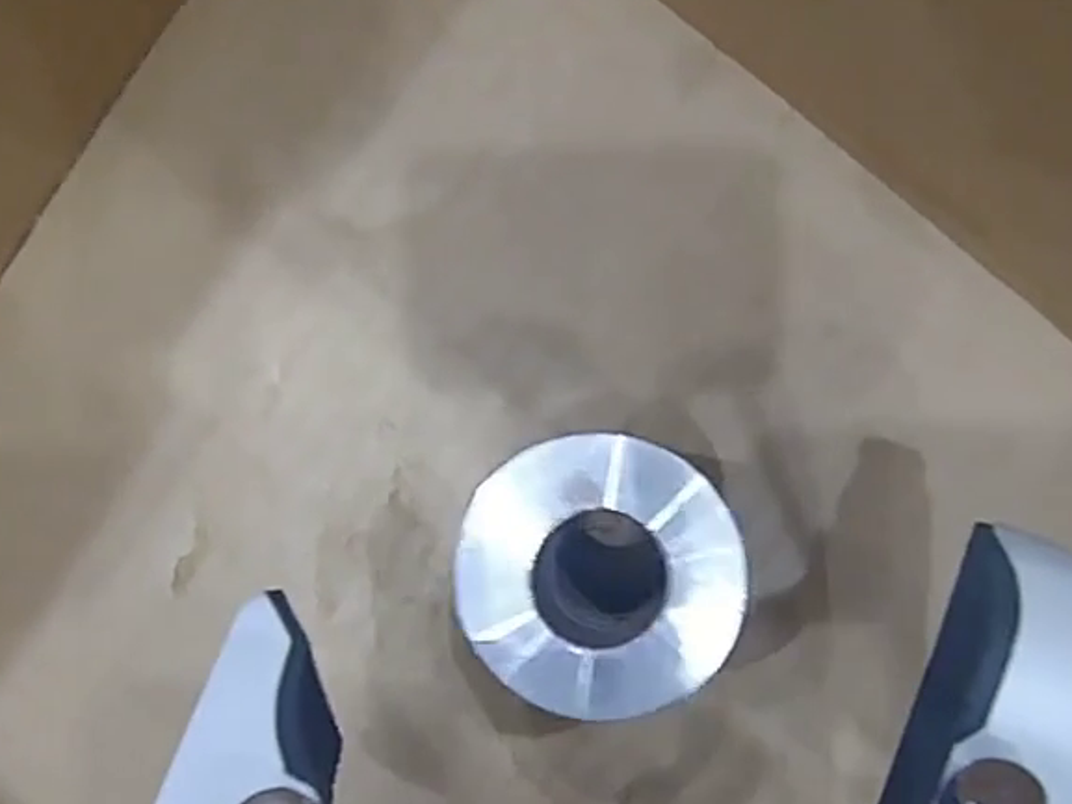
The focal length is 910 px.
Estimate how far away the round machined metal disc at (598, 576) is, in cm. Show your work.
Actual size ≈ 3.9 cm
Edge pixels: (454, 576), (747, 576)
Size in the image = 747 − 454 = 293 px
Depth = focal length × actual size ÷ size in the image = 910 × 3.9 ÷ 293 = 12.1 cm
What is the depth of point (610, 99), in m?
0.157
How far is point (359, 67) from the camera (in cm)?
15.8
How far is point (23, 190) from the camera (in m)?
0.156
